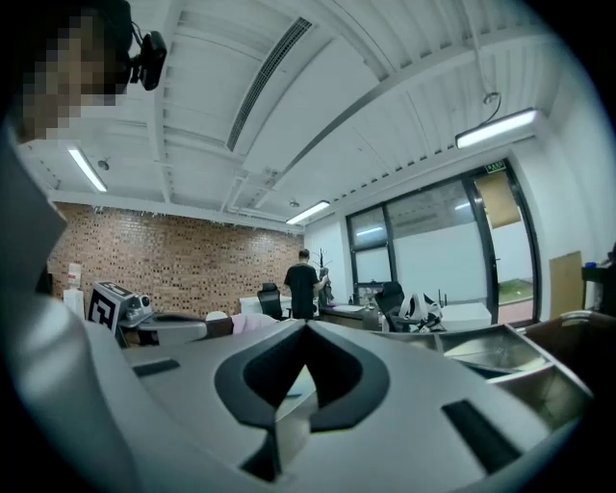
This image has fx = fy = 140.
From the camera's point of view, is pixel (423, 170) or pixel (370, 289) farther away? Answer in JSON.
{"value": "pixel (370, 289)"}

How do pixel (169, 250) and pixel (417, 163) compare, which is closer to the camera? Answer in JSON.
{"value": "pixel (417, 163)"}

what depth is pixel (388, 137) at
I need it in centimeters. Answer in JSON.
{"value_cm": 161}

